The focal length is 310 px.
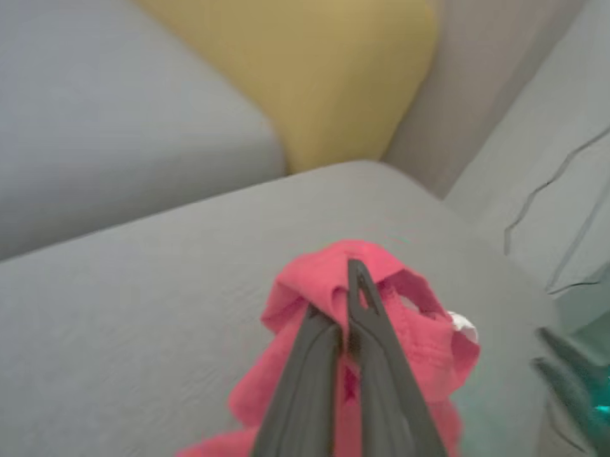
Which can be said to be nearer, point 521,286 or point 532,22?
point 521,286

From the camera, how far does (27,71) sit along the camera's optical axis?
505 millimetres

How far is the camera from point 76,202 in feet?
1.497

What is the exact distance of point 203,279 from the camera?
31.3 cm

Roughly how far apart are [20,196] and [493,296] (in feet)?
2.115

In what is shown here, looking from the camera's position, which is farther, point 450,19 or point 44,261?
point 450,19

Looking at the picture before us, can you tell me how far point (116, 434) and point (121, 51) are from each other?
66.3 centimetres

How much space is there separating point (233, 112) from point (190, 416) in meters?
0.536

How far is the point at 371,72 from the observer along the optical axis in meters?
0.612

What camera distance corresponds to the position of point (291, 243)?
1.233 feet

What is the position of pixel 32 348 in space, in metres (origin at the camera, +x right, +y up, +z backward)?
(-0.199, -0.088, -0.239)

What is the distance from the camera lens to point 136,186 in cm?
50.2

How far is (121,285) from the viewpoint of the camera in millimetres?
291

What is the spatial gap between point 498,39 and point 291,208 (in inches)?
25.69

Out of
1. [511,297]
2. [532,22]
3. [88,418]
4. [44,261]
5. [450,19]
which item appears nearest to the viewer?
[88,418]

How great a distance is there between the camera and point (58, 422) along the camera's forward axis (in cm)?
20.9

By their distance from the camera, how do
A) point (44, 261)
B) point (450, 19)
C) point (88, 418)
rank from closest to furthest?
point (88, 418) < point (44, 261) < point (450, 19)

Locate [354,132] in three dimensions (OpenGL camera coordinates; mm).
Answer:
(114, 220, -715)

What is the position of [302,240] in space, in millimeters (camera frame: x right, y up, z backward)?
(-2, -15, -383)

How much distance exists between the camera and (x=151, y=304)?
0.927ft

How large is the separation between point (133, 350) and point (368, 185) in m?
0.407

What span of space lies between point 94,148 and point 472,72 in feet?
2.604

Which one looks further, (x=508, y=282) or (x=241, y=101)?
(x=241, y=101)
